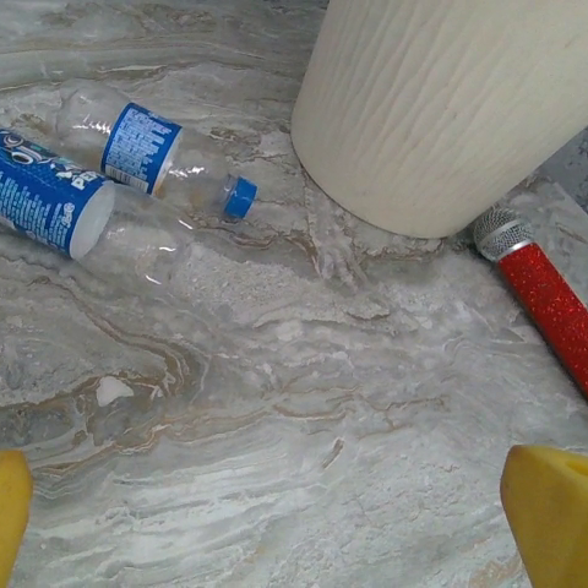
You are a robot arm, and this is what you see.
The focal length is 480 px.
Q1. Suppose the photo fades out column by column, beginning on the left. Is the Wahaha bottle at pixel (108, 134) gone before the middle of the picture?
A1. yes

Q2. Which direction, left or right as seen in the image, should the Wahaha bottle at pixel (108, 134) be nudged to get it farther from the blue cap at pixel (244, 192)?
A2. left

